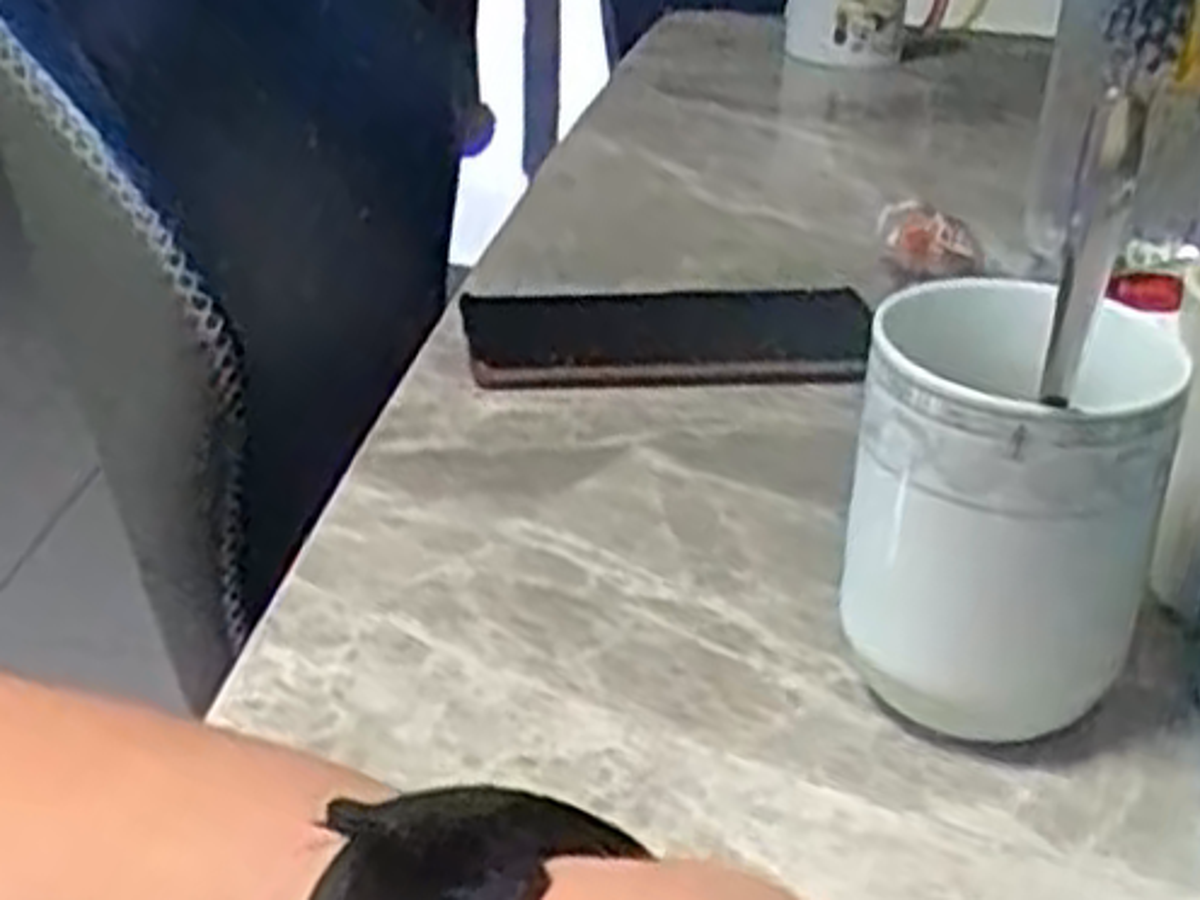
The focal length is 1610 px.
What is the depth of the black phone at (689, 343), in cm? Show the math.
Edge pixels: (466, 341), (870, 336)
Real size across the line of sight ~ 15.6 cm
Size in pixels = sqrt((870 - 466)**2 + (341 - 336)**2) = 404 px
Depth = focal length * real size / size in pixels = 1610 * 15.6 / 404 = 62.2 cm
